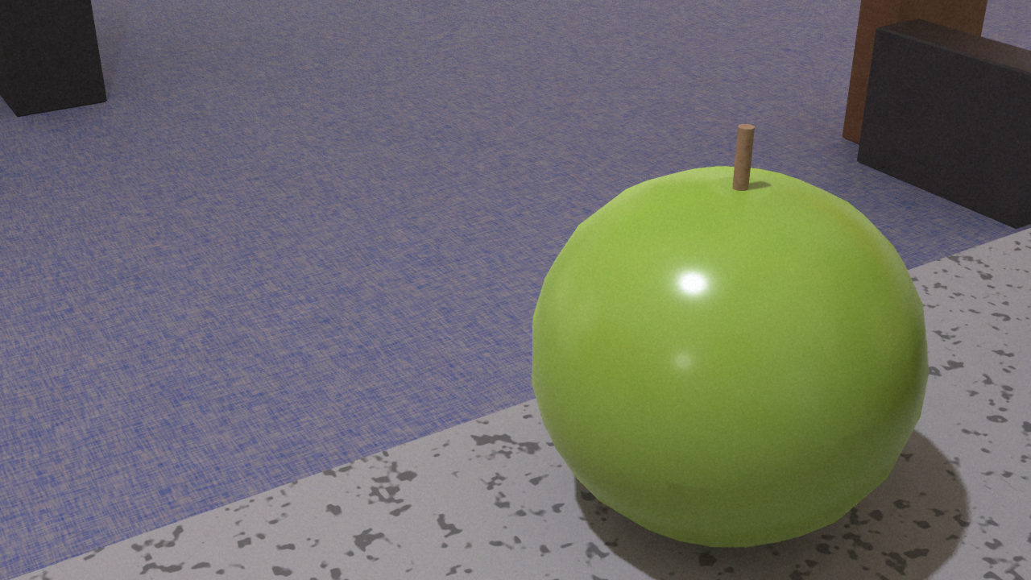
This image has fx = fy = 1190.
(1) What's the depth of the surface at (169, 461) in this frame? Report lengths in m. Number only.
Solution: 1.45
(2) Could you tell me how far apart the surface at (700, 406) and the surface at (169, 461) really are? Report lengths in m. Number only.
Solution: 1.37
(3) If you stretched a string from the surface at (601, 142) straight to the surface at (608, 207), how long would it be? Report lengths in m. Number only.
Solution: 2.24
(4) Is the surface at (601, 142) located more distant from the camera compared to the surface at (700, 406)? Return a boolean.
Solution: True
